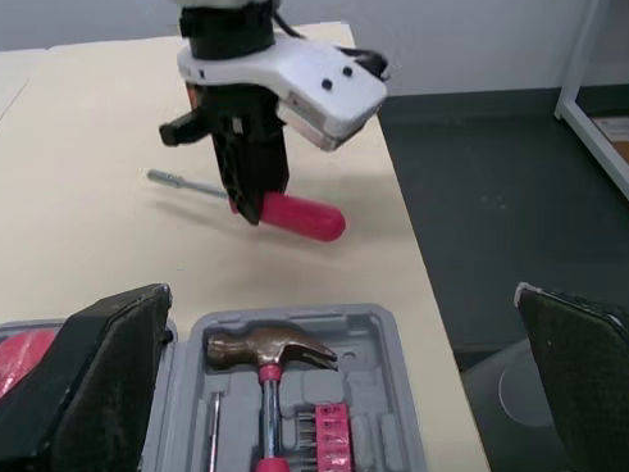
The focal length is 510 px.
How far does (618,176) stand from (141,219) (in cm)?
143.6

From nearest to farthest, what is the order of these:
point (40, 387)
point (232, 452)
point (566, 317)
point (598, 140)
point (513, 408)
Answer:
point (40, 387) < point (566, 317) < point (232, 452) < point (513, 408) < point (598, 140)

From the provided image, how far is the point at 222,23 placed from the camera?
250 millimetres

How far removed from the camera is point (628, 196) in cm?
138.5

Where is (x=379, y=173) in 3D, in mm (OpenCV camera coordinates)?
(53, -50, 415)

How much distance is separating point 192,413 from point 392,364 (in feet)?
0.350

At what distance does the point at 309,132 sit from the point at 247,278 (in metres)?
0.119

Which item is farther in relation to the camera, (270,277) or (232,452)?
(270,277)

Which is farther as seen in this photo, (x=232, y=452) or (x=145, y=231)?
(x=145, y=231)

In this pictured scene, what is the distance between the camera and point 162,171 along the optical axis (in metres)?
0.425

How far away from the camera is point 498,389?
0.374m

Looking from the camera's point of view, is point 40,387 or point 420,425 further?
point 420,425

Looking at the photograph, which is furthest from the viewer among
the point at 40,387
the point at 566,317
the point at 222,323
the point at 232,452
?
the point at 222,323

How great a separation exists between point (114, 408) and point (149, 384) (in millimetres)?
16

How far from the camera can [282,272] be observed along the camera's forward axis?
0.338 m

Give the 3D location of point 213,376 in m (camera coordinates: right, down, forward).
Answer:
(-0.055, 0.077, 0.272)

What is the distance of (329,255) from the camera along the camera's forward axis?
0.348 m

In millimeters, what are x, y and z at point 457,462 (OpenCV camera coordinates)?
(70, 111, 244)

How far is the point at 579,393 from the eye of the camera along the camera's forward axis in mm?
81

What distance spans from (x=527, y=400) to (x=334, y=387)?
16.8 cm

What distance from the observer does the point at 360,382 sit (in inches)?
10.65

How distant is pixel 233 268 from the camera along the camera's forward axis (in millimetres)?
342

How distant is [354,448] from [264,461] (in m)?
0.043
